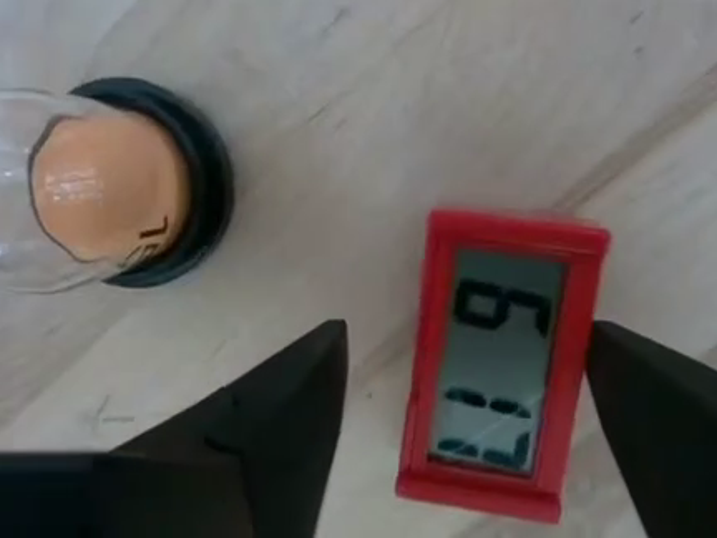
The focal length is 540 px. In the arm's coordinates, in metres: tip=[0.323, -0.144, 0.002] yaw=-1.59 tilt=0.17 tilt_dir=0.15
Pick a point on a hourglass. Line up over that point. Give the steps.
Hourglass: at (63, 190)
Where the gripper would land: (465, 338)
Offset right in the picture: about -0.069 m
Offset up in the picture: about 0.032 m
Picture right, in the arm's axes = (cos(yaw), sin(yaw)) = (cos(-1.59), sin(-1.59)) = (-0.019, -1.000)
Picture up, in the arm's axes = (-sin(yaw), cos(yaw)) = (1.000, -0.019)
Move = offset right * picture right + offset up * picture up = -0.069 * (-0.019, -1.000) + 0.032 * (1.000, -0.019) = (0.033, 0.068) m
Goal = tip + move = (0.323, -0.144) + (0.033, 0.068) = (0.356, -0.076) m
Distance to move = sqrt(0.033^2 + 0.068^2) = 0.076 m
Already lined up (within 0.02 m)? 0.076 >= 0.02, so no
